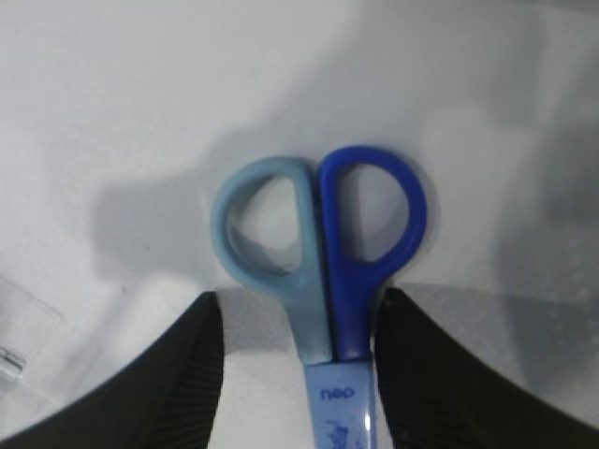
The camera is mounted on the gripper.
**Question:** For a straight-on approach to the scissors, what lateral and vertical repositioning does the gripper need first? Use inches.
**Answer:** 0.3 to the right / 0.2 up

